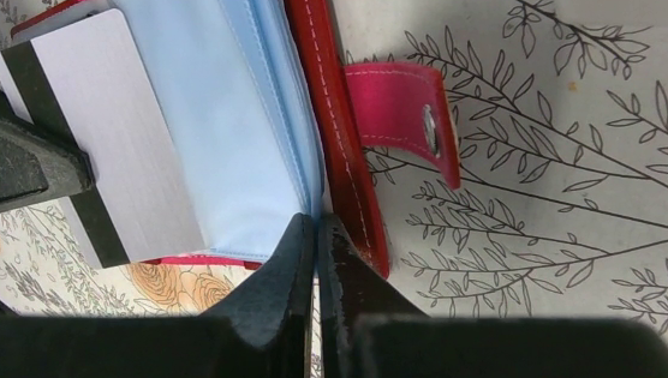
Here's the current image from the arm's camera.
Q1. What's the distance to pixel (21, 253) from the camera position? (in centimetres) A rough figure will do. Spell it out.
A1. Thirty-one centimetres

Q2. So how far is pixel (517, 161) from pixel (131, 94)? (in centimetres) A rough figure will do. Spell it out.
A2. Twelve centimetres

Q3. How far does the camera sit from pixel (131, 94)? (in centimetres) A rough figure will do. Spell it out.
A3. Sixteen centimetres

Q4. Give me the depth of pixel (127, 24). (in centimetres) A rough figure will do. Spell it out.
A4. Fifteen centimetres

Q5. distance pixel (127, 24) and pixel (13, 168)
(in centimetres) A rough figure will do. Spell it out.
A5. Seven centimetres

Q6. Is pixel (517, 161) or pixel (13, 168) the nearer one?
A6. Pixel (517, 161)

Q7. what depth is pixel (282, 279) at
(in centimetres) A rough figure will do. Spell it out.
A7. Ten centimetres

